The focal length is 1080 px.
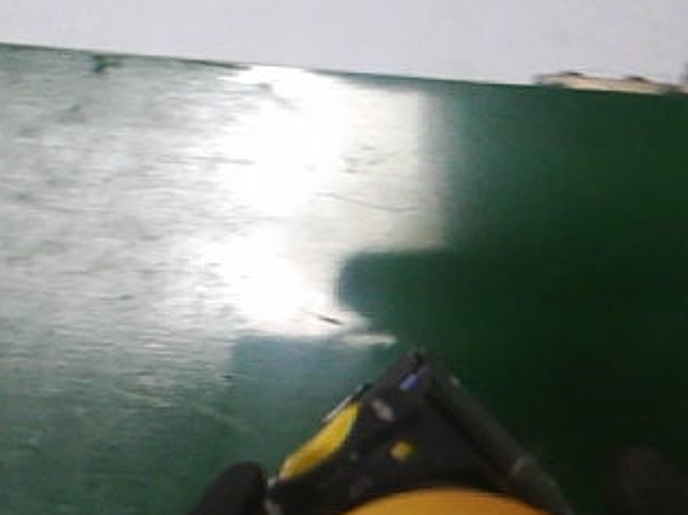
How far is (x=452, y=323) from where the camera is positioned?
246 mm

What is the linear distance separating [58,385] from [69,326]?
14 mm

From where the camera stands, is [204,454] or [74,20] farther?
[74,20]

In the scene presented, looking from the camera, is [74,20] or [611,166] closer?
[611,166]

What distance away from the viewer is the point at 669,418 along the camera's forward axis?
24.1 cm

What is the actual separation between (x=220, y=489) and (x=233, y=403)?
0.468 ft

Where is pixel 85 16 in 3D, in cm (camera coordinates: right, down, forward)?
(-7.5, -7.1, 32.6)

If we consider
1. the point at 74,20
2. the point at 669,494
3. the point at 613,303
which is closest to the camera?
the point at 669,494

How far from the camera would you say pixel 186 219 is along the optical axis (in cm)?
25.2

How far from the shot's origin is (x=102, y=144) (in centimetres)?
25.4

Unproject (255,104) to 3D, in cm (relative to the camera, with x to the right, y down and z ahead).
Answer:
(-2.0, -3.5, 25.1)

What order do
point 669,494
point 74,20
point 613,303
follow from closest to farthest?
point 669,494, point 613,303, point 74,20

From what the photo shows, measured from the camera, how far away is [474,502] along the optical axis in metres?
0.097

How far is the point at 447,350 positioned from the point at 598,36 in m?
0.121

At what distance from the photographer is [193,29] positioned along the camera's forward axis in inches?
12.74

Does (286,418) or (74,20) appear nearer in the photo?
(286,418)

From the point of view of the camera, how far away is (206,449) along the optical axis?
0.251 m

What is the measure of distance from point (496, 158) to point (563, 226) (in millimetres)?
22

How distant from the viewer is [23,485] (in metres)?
0.254

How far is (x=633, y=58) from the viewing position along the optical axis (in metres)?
0.313

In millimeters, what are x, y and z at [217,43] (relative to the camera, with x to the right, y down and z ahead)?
(-37, -63, 323)

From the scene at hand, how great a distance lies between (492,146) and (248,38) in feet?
0.347
